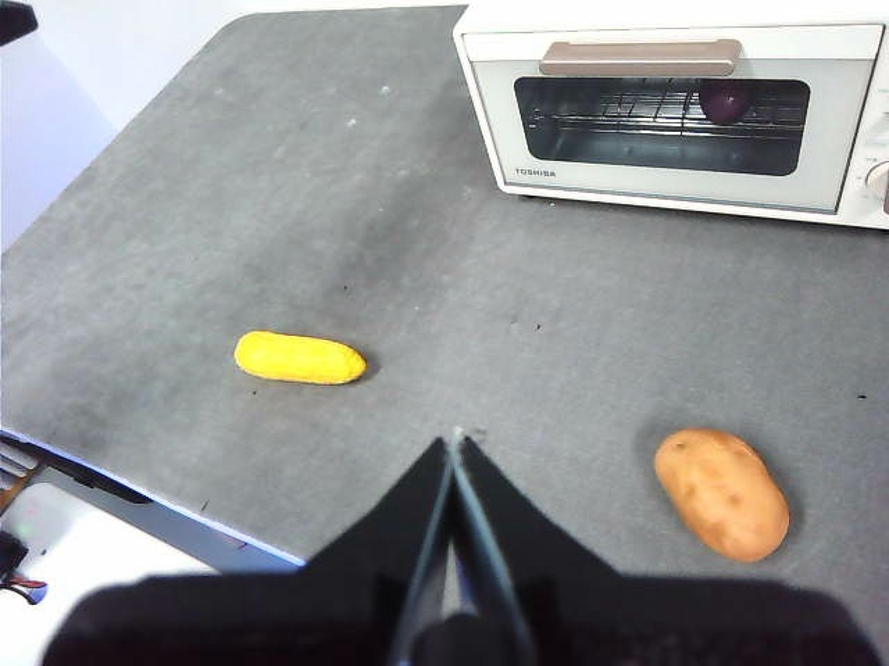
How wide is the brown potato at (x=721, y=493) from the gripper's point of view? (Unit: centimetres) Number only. 6.2
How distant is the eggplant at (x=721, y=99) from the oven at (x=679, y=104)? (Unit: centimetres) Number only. 3.0
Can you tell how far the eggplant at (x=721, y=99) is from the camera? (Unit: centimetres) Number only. 46.2
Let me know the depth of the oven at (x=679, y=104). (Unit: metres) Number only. 0.480
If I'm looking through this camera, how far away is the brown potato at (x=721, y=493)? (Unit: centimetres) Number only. 38.2
